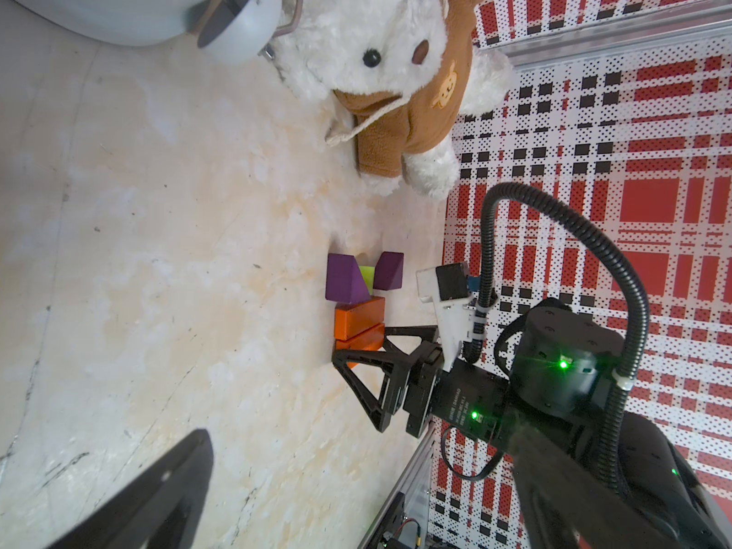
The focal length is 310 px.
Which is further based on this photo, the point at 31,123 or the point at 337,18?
the point at 337,18

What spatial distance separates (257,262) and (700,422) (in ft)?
2.367

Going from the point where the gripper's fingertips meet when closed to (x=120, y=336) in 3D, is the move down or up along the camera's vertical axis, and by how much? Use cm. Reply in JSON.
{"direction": "up", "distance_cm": 2.2}

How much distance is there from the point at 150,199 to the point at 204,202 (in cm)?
2.9

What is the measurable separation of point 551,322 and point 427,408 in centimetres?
12.3

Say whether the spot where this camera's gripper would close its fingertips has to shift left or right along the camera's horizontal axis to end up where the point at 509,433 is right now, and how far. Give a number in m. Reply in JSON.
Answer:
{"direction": "right", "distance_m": 0.122}

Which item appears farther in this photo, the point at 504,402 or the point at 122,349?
the point at 504,402

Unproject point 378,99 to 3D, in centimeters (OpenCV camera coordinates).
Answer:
(1.0, -13.4, 25.2)

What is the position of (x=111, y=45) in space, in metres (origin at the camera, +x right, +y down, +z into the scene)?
(-0.109, -0.093, 0.130)

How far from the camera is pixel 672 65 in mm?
501

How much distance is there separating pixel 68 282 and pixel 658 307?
2.403ft

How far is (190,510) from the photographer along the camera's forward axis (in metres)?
0.084

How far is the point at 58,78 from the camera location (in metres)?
0.117

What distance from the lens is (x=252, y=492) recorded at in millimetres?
234

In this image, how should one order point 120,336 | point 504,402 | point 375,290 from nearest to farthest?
point 120,336, point 504,402, point 375,290

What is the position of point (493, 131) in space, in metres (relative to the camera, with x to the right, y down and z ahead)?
(0.258, -0.271, 0.628)

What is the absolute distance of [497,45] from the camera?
585 millimetres

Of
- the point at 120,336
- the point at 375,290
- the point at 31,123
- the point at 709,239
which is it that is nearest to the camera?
the point at 31,123

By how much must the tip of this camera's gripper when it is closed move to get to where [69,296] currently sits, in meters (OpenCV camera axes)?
(-0.123, -0.041, 0.031)

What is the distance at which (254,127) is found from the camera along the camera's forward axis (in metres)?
0.200

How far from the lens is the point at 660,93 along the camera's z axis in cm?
50.9

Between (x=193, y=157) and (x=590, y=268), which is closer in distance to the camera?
(x=193, y=157)

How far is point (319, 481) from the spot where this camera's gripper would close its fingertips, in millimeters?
267

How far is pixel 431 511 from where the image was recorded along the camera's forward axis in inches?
29.08

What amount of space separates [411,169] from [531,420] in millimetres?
285

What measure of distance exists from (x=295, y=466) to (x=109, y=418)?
0.174m

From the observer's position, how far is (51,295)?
4.80 inches
